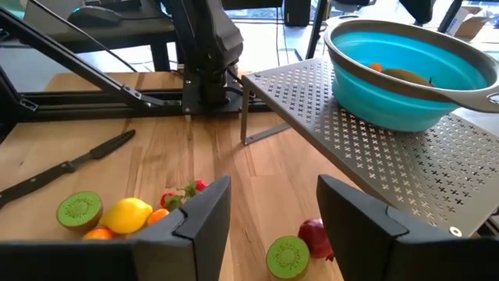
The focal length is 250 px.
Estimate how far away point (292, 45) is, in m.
2.832
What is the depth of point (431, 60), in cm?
35.4
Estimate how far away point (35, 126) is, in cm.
45.1
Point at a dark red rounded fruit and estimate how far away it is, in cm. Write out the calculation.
Position in the image: (315, 233)
Edge pixels: (307, 220), (321, 257)
Apparent size = √((321 − 307)² + (257 − 220)²) = 40 px
Real size ≈ 4.6 cm
Distance from the camera = focal length × real size ÷ apparent size = 250 × 4.6 ÷ 40 = 28.8 cm
